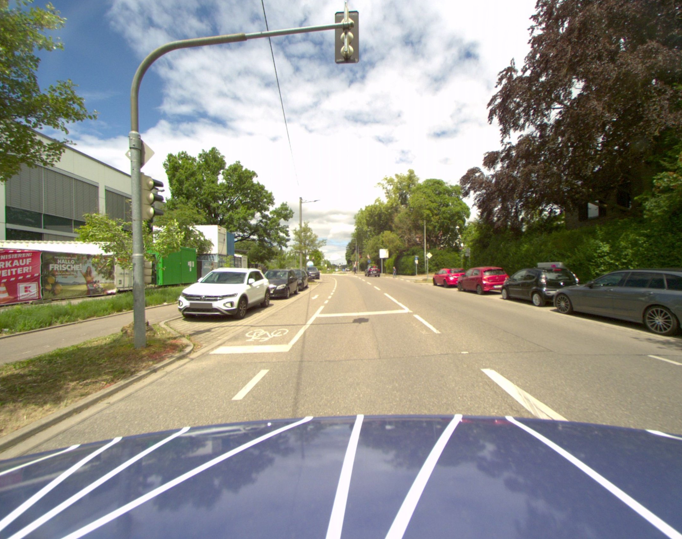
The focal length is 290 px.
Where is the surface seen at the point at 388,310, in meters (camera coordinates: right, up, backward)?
(1.79, -1.47, -10.43)

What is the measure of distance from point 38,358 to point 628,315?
12.7 metres

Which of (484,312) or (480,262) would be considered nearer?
(484,312)

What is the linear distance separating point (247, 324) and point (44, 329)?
180 inches

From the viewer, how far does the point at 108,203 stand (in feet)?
93.0

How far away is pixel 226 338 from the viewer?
7.35 meters

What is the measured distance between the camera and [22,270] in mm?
11856

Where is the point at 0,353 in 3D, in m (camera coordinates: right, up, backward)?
(-6.39, -1.58, -5.97)

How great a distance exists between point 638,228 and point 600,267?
2019 mm

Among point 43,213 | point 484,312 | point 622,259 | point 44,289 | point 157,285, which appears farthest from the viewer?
point 43,213

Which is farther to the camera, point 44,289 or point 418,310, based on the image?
point 44,289

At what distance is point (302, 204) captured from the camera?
30.8 meters

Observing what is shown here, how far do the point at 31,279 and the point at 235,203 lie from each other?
3027 cm

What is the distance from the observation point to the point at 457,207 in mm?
42906

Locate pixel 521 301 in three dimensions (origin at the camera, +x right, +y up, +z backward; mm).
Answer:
(7968, -1390, -12210)

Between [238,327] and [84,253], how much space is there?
1279 cm

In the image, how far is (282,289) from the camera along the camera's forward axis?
1431cm

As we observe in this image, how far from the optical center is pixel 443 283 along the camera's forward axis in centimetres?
2068

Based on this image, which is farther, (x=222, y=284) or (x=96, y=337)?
(x=222, y=284)

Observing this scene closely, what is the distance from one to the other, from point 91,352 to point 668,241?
16746 millimetres

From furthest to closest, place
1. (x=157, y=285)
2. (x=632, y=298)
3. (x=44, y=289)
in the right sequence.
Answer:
(x=157, y=285)
(x=44, y=289)
(x=632, y=298)

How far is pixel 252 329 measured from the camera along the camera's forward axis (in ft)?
27.7

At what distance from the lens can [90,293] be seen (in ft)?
47.4
